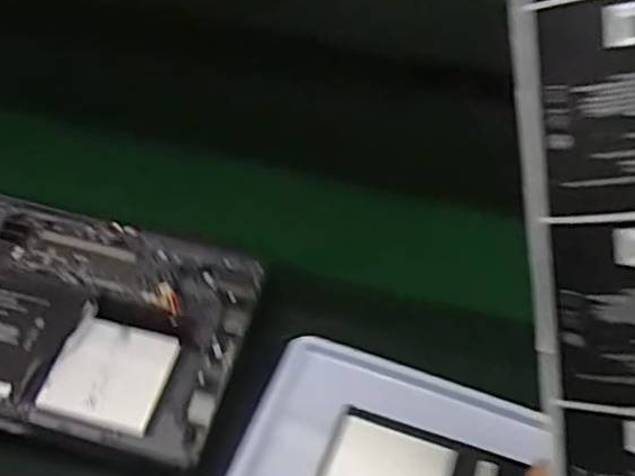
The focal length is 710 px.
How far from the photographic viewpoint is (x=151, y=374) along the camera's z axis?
18.82 inches

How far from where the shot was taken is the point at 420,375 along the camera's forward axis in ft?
1.598

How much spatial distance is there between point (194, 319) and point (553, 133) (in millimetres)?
307

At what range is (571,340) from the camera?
295mm

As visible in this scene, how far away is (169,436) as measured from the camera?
0.453m

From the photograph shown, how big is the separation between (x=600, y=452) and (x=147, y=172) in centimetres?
77.9

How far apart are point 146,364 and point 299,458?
0.123 metres

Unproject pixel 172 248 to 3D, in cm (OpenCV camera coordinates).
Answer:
(-11.1, 0.9, 54.3)

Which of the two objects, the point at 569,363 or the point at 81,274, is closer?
the point at 569,363

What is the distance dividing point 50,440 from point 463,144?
0.587 m

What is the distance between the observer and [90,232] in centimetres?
54.6

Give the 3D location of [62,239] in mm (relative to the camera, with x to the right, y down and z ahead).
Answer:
(-194, 2, 540)

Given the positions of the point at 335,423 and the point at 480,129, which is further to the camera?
the point at 480,129

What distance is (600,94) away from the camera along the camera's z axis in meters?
0.269

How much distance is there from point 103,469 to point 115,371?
0.216 feet

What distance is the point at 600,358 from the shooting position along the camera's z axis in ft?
0.956

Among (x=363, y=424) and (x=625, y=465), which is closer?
(x=625, y=465)

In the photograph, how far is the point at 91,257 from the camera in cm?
53.1

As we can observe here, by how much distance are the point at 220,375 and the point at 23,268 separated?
0.172 m

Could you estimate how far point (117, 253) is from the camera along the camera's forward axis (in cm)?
53.5

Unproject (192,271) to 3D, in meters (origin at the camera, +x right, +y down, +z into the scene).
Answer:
(-0.094, 0.025, 0.535)

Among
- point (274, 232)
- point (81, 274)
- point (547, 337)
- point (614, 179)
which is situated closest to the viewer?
point (614, 179)

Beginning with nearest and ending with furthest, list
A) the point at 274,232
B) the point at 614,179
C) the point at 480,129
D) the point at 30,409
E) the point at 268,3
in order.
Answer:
the point at 614,179
the point at 30,409
the point at 480,129
the point at 274,232
the point at 268,3
